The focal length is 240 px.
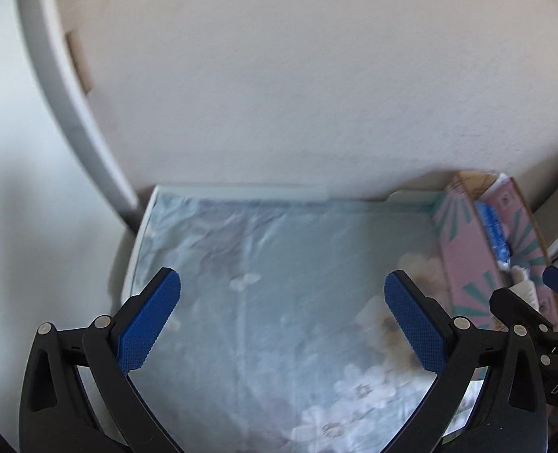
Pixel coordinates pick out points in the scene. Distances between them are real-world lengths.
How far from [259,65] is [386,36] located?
129 millimetres

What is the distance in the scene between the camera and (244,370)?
27.1 centimetres

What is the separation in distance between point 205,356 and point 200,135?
28.1 centimetres

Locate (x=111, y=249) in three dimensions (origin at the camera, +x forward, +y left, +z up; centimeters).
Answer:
(33.2, 27.3, -4.2)

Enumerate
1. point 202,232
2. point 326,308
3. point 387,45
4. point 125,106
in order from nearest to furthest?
1. point 387,45
2. point 125,106
3. point 326,308
4. point 202,232

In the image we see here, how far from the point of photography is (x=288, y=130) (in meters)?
0.266

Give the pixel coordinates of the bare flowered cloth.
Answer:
(267, 316)

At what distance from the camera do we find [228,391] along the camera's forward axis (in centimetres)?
25.4

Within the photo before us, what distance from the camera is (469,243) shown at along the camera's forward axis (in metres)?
0.280

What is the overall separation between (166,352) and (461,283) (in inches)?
17.38

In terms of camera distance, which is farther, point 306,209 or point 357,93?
point 306,209

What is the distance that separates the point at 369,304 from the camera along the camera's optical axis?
311 mm

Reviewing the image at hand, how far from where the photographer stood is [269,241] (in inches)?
14.64

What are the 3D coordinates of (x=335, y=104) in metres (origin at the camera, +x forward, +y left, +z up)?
(0.234, -0.061, 0.131)

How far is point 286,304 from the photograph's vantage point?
1.046 ft

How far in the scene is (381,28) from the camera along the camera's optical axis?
0.512ft

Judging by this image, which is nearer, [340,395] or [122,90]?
[122,90]

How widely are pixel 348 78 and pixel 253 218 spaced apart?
0.253 m
